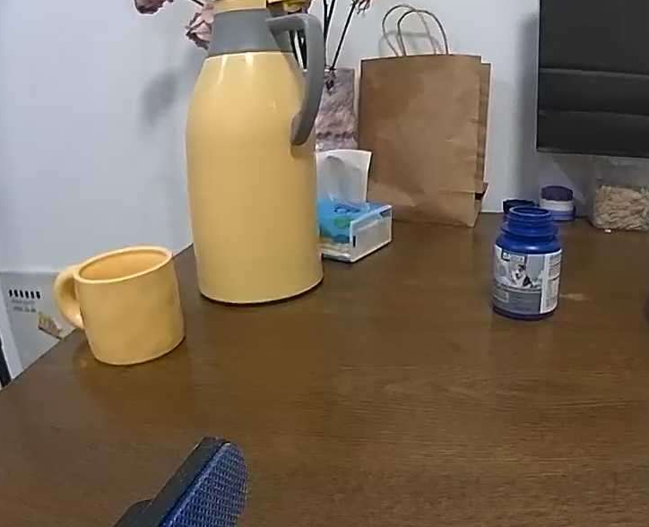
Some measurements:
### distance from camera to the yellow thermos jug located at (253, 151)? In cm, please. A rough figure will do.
approximately 51 cm

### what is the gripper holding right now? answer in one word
nothing

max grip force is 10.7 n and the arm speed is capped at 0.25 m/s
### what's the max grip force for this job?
10.7 n

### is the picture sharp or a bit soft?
it's a bit soft and grainy, but the main things are easy to make out.

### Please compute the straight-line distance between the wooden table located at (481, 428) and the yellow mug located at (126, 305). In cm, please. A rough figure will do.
approximately 29 cm

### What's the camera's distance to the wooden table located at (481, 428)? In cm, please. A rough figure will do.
approximately 34 cm

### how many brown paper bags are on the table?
there is one brown paper bag.

